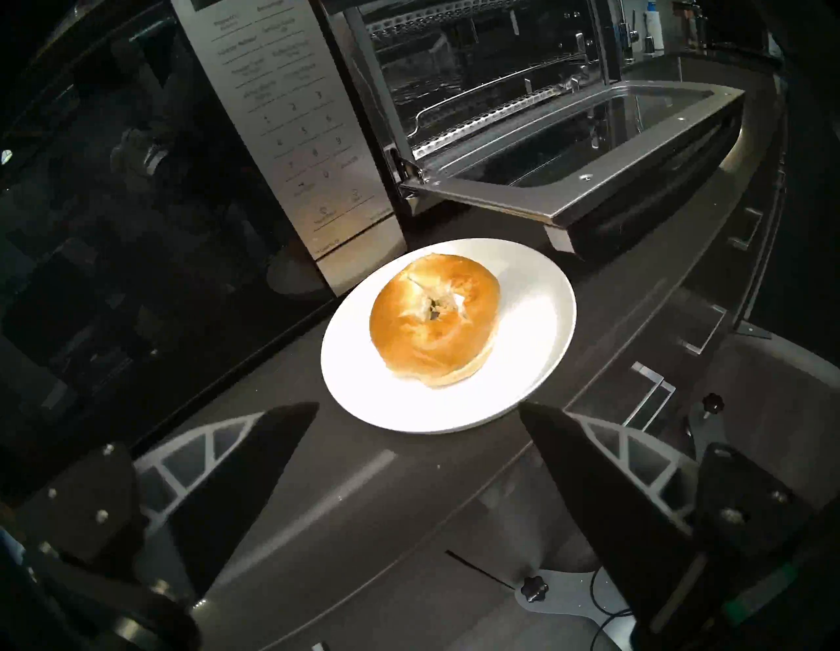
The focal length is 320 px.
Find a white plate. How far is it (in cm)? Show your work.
Position in the image: (538, 308)
Edges: (324, 377), (574, 296)
Span in pixels = √((574 − 324)² + (377 − 296)²) = 263 px
True span ≈ 17.8 cm
Depth = focal length × true span / span in pixels = 320 × 17.8 / 263 = 21.7 cm
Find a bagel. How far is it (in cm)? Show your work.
Position in the image: (435, 313)
Edges: (373, 305), (494, 331)
Span in pixels = √((494 − 373)² + (331 − 305)²) = 124 px
True span ≈ 8.6 cm
Depth = focal length × true span / span in pixels = 320 × 8.6 / 124 = 22.2 cm
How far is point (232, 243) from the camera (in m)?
0.223
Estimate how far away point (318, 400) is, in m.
0.232
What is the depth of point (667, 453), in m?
0.065
